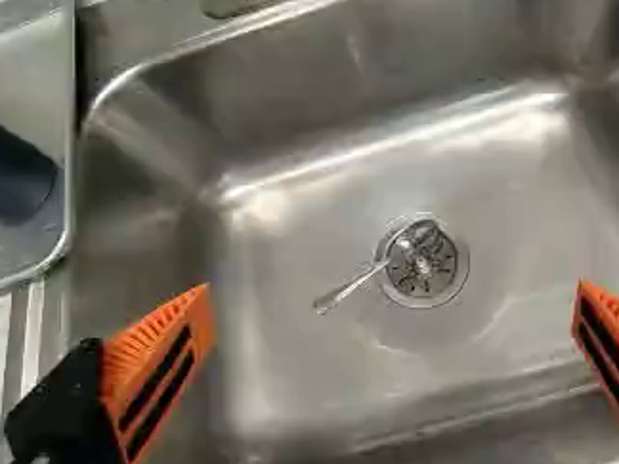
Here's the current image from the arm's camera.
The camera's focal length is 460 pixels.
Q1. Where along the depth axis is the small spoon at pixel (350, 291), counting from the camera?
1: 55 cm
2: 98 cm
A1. 1

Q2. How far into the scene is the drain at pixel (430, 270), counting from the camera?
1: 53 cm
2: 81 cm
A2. 1

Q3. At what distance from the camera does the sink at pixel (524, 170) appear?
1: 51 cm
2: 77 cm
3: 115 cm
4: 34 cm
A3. 1

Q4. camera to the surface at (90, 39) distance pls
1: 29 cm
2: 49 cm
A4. 2

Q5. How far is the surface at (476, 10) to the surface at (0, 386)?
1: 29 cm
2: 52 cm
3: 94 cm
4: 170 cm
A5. 2

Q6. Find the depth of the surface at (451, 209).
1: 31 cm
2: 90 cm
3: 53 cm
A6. 3

